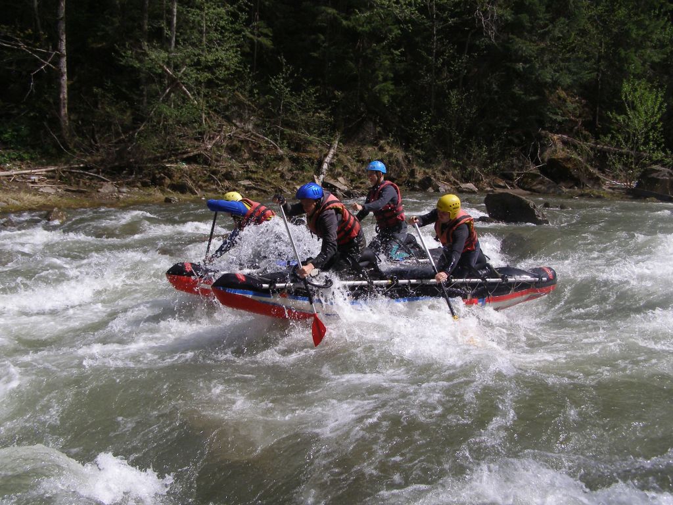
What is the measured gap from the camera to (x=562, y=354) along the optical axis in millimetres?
5551

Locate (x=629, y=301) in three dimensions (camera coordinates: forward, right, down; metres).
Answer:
(7.22, 3.99, 0.67)

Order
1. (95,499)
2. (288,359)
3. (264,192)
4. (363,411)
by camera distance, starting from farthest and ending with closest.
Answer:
(264,192) > (288,359) > (363,411) > (95,499)

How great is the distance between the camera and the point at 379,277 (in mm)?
6492

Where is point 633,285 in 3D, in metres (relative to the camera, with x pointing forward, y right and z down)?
(7.76, 4.35, 0.48)

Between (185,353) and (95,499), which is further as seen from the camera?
(185,353)

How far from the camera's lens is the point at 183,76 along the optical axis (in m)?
17.1

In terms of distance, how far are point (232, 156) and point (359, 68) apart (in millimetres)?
7013

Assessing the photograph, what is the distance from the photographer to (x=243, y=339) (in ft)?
20.5

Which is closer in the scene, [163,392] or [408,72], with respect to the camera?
[163,392]

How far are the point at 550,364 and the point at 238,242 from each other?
4226mm

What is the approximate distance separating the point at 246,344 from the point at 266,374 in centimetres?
95

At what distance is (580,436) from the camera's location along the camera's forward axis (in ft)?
13.2

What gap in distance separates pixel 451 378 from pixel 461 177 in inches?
698

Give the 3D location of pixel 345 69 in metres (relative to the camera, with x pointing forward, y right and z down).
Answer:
(22.02, 0.37, -7.59)

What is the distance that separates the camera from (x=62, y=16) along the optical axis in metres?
15.8

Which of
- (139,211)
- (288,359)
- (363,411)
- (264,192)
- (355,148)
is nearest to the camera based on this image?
(363,411)

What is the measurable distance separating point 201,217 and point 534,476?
1086cm

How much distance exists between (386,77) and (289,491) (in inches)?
828

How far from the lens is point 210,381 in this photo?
5.09m

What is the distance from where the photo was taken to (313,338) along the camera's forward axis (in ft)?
18.9

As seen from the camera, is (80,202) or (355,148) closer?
(80,202)

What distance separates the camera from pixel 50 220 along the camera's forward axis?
1164cm
